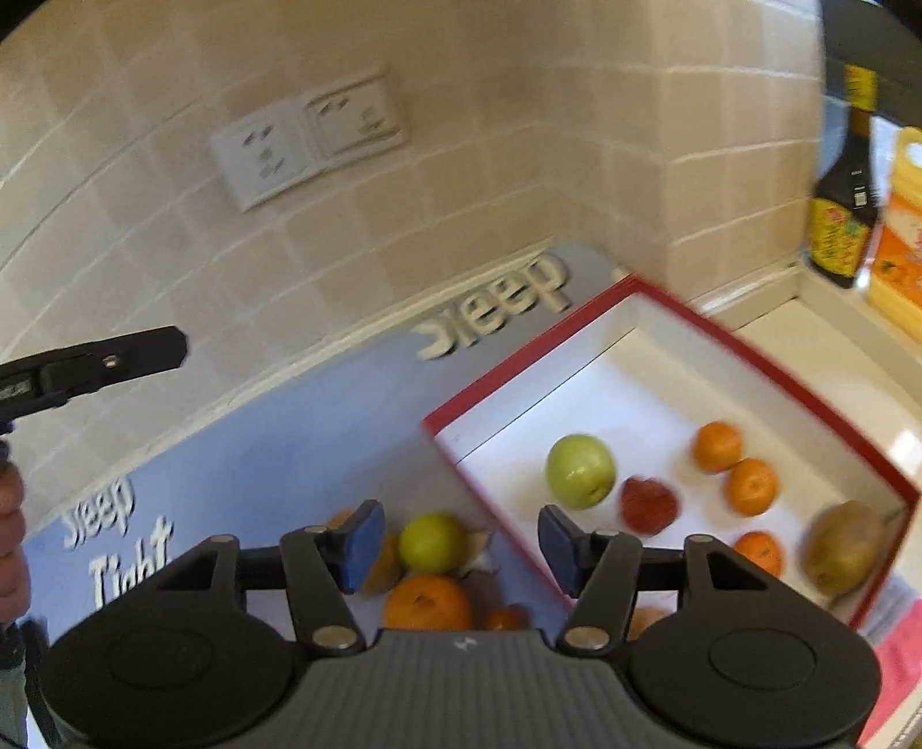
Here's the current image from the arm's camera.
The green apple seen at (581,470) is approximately 4.9cm in width.
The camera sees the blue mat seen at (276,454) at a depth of 41.4cm.
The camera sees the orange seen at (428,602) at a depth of 24.7cm.
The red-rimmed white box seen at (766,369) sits 26.0cm from the camera.
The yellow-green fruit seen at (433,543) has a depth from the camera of 28.5cm.
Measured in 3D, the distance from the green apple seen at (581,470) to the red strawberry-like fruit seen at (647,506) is 5.2cm.
